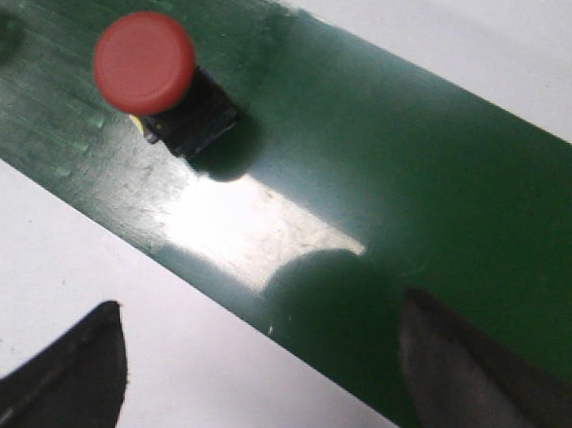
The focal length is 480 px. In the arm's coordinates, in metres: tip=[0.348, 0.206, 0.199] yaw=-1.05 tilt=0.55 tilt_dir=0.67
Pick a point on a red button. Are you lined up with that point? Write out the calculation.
Red button: pixel (144, 56)
Going straight down, the gripper lands at: (291, 312)
Error right in the picture: about -0.044 m
Error up in the picture: about 0.093 m
Picture right, in the arm's axes = (cos(yaw), sin(yaw)) = (cos(-1.05), sin(-1.05)) = (0.498, -0.867)
Picture up, in the arm's axes = (-sin(yaw), cos(yaw)) = (0.867, 0.498)
Move = error right * picture right + error up * picture up = -0.044 * (0.498, -0.867) + 0.093 * (0.867, 0.498) = (0.059, 0.084) m
New position = tip + move = (0.348, 0.206) + (0.059, 0.084) = (0.407, 0.290) m
Distance to move = sqrt(0.059^2 + 0.084^2) = 0.103 m
Lined up (within 0.02 m)? 0.103 >= 0.02, so no
